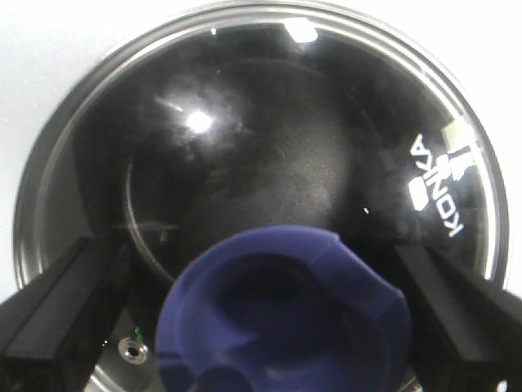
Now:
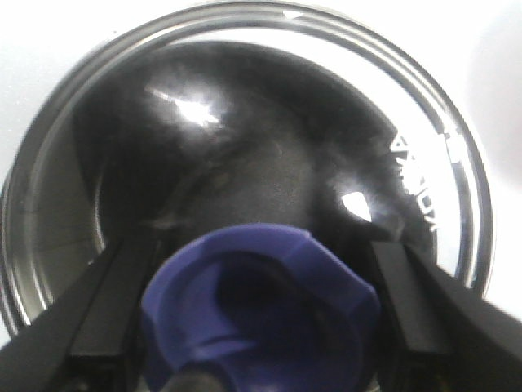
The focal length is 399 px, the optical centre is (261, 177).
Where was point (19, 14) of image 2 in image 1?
out of view
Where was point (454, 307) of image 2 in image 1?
on the gripper
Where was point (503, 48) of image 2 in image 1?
out of view
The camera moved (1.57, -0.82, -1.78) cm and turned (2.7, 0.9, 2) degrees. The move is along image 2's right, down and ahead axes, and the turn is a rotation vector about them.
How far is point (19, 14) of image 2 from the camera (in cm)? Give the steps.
Match in image 1: out of view, so can't triangulate
Estimated depth ≈ 21.9 cm
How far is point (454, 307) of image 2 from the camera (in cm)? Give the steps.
Match in image 1: it moves with the camera, so can't triangulate
Estimated depth ≈ 7.9 cm
